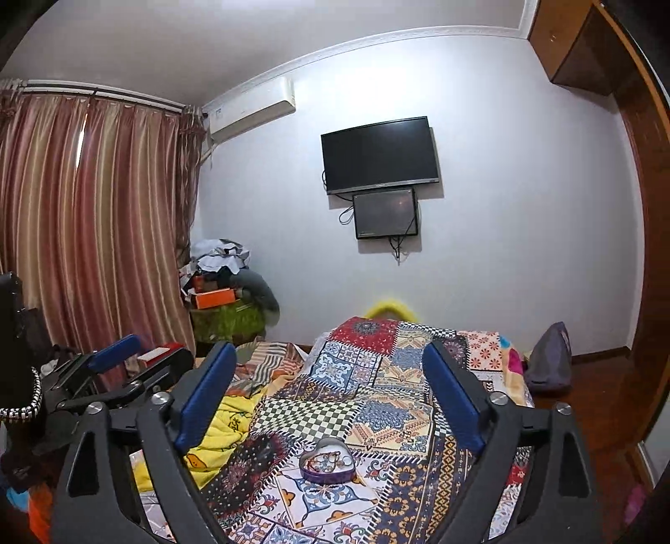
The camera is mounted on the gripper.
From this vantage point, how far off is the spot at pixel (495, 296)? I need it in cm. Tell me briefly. The spot at pixel (495, 296) has a depth from the camera of 138.9 centimeters.
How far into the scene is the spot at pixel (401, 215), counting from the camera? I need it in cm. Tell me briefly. The camera sees the spot at pixel (401, 215) at a depth of 148.8 centimeters.
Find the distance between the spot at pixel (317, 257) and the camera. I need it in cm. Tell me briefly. The spot at pixel (317, 257) lies at roughly 184.7 centimeters from the camera.
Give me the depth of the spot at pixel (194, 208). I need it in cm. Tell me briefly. Along the camera's viewing axis, the spot at pixel (194, 208) is 219.6 centimeters out.
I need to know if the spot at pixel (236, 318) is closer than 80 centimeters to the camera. no
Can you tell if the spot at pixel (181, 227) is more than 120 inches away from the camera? no
